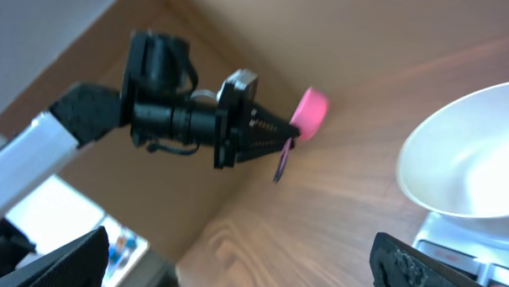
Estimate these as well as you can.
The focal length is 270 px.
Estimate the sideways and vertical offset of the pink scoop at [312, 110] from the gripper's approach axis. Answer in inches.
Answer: Right: 3.5 in; down: 1.3 in.
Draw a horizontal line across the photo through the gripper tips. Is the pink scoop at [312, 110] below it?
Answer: No.
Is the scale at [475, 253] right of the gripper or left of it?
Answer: Right.
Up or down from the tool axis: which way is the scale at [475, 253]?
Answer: Down.
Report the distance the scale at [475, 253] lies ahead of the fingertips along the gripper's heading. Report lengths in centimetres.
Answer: 13.5 cm.
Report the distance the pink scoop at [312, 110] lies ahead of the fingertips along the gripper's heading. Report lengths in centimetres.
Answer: 26.2 cm.
